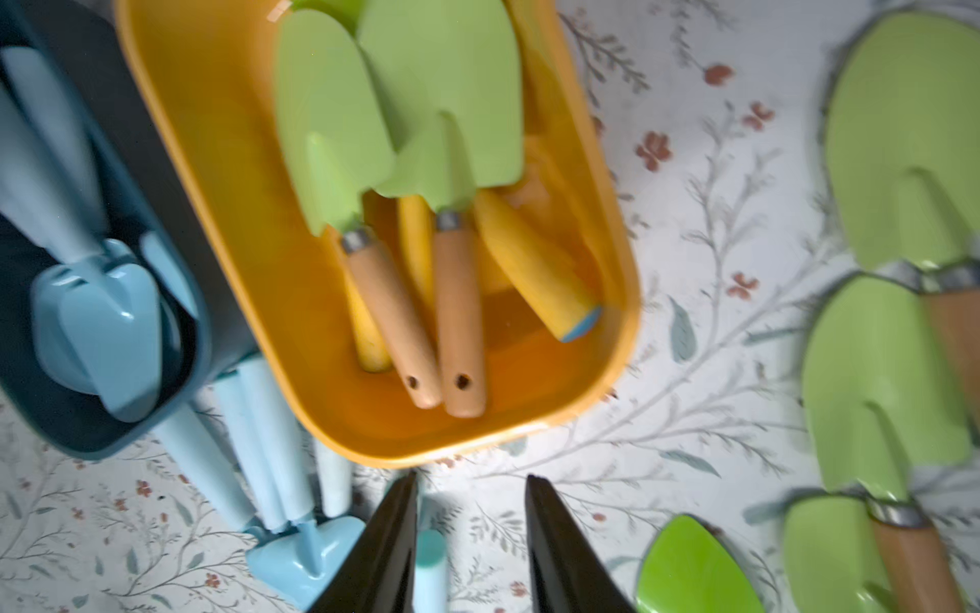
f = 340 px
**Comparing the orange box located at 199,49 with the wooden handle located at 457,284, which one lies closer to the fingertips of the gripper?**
The wooden handle.

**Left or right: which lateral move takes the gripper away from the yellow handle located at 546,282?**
Left.

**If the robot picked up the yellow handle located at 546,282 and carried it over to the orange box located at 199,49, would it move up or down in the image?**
Up.

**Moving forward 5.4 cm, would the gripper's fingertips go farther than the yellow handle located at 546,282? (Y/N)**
N.

